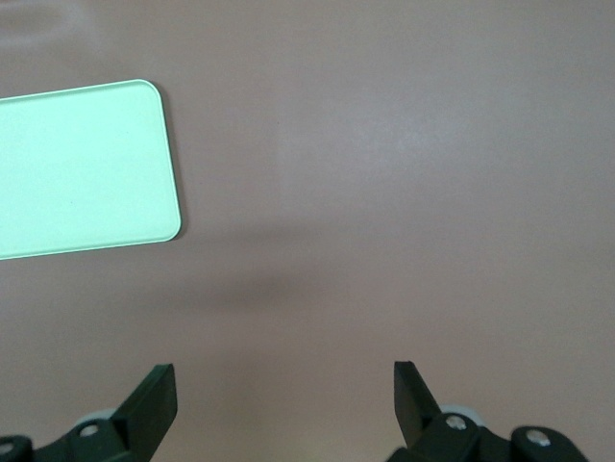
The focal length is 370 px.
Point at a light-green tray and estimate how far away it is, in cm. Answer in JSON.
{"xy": [88, 183], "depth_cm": 62.8}
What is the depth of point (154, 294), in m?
0.657
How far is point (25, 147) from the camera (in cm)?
62.5
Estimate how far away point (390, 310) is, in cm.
63.5
